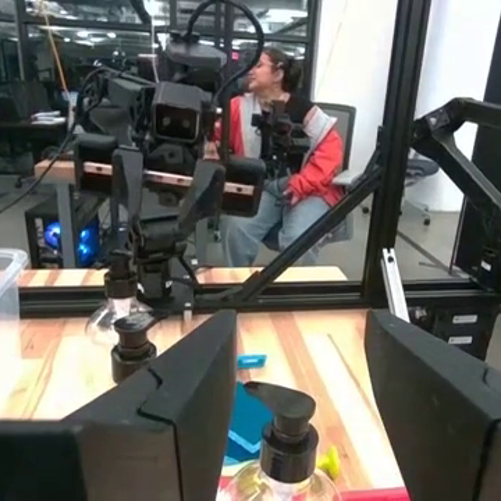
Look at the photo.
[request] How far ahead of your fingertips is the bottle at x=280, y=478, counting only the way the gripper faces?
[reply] Estimated 84 mm.
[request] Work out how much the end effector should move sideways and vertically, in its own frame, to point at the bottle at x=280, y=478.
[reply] Move the gripper 2 mm to the left and 134 mm down.
